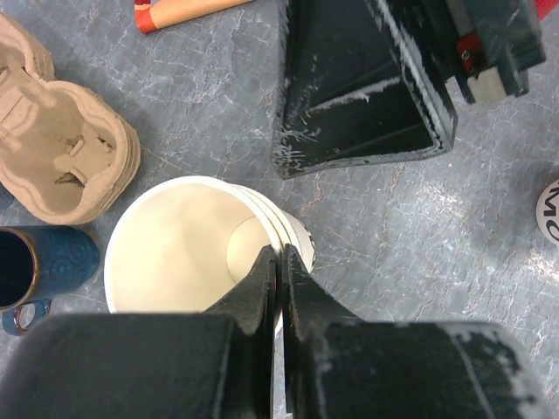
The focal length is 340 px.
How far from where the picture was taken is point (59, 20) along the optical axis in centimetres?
34.5

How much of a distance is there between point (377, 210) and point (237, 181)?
0.13 metres

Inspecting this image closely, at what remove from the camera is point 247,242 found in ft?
0.71

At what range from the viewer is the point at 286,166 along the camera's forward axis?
15.0cm

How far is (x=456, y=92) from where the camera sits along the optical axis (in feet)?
0.95

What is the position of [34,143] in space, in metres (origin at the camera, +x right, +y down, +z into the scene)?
(-0.216, -0.058, 0.292)

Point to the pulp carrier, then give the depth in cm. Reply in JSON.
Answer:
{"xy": [61, 161], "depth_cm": 31.7}

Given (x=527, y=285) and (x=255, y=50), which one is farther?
(x=255, y=50)

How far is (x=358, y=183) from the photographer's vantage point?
30.0 centimetres

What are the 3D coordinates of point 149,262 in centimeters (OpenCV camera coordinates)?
(-7.0, 2.7, 17.7)

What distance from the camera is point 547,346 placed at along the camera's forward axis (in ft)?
0.90

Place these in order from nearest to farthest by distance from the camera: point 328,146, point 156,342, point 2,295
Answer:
point 156,342
point 328,146
point 2,295

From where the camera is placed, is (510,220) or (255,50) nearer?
(510,220)

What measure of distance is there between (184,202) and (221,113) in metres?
0.17

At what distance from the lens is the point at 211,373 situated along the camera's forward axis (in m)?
0.03

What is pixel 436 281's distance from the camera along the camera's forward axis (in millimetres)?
288

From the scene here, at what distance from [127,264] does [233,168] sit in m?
0.17

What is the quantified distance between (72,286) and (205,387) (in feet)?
1.07
